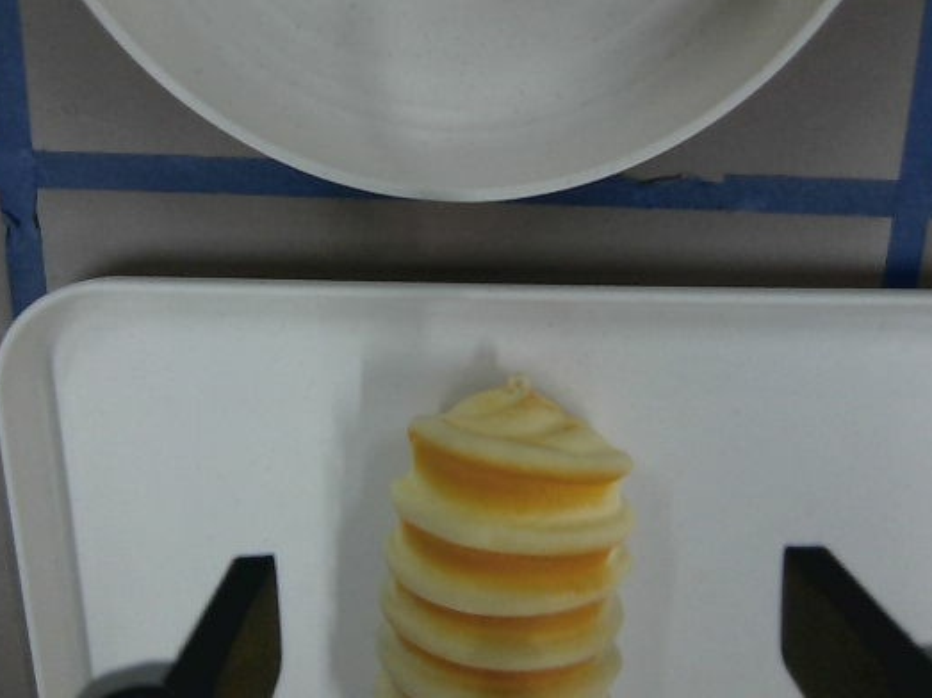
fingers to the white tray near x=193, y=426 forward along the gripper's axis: 0.08 m.
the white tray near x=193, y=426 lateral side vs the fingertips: Left.
